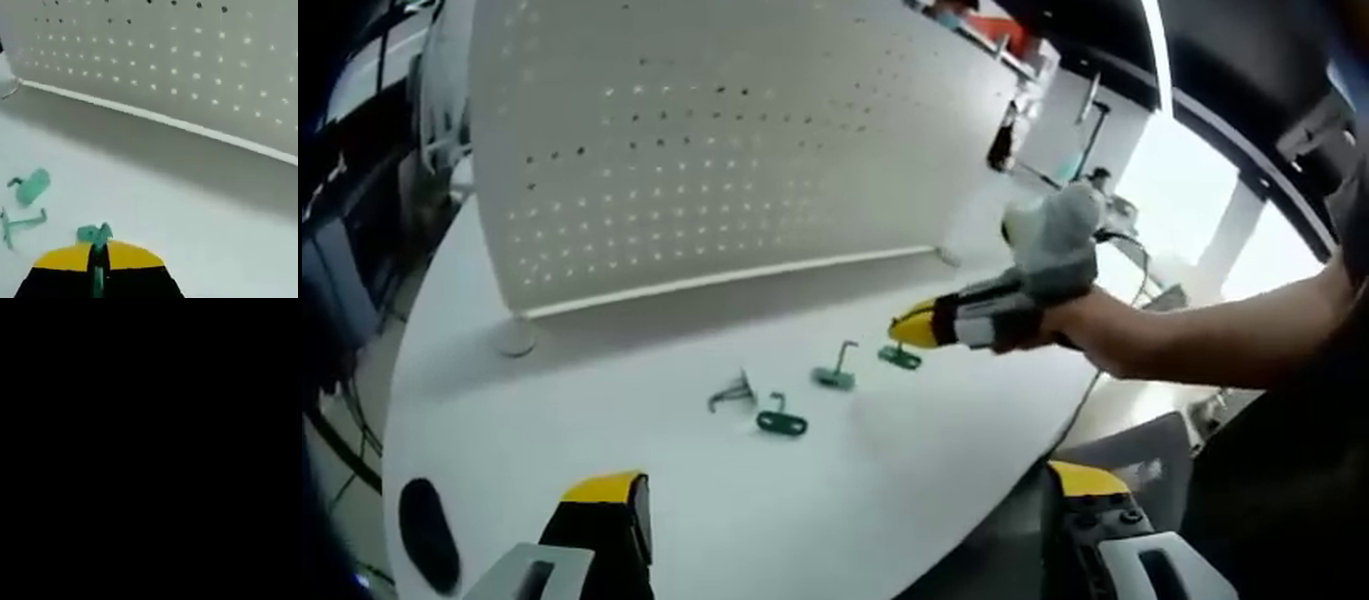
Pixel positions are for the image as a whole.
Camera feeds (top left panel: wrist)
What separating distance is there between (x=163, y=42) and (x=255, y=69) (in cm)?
9.9

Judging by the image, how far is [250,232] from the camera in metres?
0.205

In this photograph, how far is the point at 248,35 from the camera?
7.69 inches

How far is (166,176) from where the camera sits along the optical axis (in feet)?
0.831

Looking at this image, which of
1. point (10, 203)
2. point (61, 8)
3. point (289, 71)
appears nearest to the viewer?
point (289, 71)

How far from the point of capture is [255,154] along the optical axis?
273mm

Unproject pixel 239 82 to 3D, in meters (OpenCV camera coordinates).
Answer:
(0.096, -0.065, 0.233)

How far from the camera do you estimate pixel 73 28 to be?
269 mm

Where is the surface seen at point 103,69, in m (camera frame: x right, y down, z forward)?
(-0.057, -0.104, 0.298)

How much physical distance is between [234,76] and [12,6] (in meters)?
0.326

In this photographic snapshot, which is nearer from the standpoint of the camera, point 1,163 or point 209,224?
point 209,224

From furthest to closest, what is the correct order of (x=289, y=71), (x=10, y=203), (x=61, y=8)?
(x=61, y=8) > (x=10, y=203) > (x=289, y=71)

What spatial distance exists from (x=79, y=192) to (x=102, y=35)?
0.599 feet

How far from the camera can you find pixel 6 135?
0.298m

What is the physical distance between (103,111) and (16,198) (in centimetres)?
16.8

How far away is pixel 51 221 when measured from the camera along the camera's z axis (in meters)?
0.211

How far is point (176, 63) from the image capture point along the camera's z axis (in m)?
0.250

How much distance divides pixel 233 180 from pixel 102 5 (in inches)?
9.38

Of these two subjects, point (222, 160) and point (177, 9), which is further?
point (222, 160)

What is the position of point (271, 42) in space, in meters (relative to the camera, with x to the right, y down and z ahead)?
(0.119, -0.093, 0.189)

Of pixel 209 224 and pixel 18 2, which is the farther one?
pixel 18 2

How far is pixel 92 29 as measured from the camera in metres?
0.261

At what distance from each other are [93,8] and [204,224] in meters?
0.258
